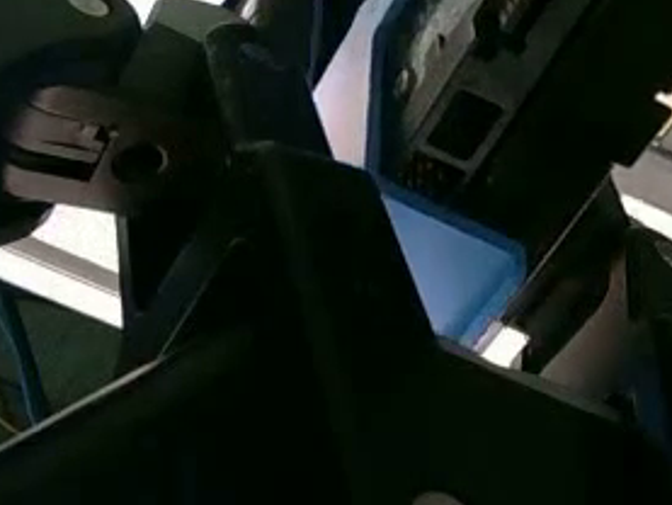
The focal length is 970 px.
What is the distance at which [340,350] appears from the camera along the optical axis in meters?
0.079

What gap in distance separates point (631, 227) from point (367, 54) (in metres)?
0.043

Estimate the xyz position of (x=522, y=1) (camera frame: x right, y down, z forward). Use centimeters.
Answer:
(2.0, -2.6, 9.8)

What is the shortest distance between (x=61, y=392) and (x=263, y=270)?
149.6 cm

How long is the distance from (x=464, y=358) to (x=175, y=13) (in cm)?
5.8

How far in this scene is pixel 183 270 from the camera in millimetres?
101

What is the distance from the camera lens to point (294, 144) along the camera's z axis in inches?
4.05

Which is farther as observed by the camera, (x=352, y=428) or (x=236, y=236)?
(x=236, y=236)

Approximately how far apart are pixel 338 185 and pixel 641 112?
0.035m

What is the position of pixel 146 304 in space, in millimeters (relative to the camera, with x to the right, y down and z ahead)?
(-20, 5, 106)

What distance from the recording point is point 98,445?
7.2cm

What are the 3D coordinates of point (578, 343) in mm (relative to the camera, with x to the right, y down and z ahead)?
(30, 11, 121)

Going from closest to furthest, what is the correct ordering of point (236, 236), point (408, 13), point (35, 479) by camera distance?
point (35, 479), point (236, 236), point (408, 13)

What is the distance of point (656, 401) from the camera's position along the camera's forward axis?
0.097 meters

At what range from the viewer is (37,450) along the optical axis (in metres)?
0.070

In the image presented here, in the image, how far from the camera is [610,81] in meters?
0.101

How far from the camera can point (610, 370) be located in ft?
0.359

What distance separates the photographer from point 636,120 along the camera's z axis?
4.08 inches

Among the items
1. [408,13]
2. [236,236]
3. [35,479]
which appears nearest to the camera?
[35,479]

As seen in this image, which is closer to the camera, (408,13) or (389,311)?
(389,311)

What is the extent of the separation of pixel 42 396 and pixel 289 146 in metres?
1.207
